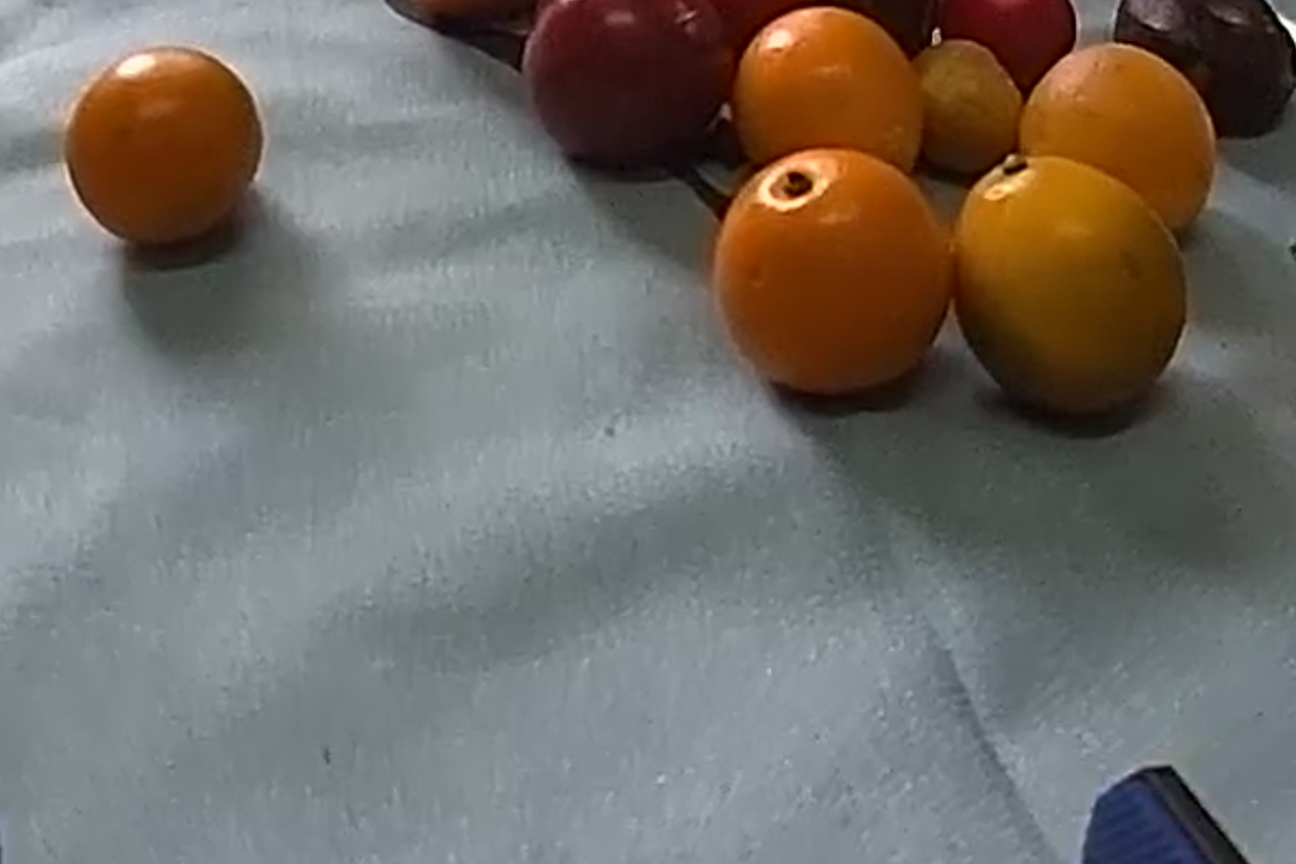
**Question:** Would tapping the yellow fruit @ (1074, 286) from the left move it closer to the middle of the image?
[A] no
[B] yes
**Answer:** [A] no

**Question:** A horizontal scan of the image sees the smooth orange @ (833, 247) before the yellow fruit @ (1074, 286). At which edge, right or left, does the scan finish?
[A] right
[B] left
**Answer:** [A] right

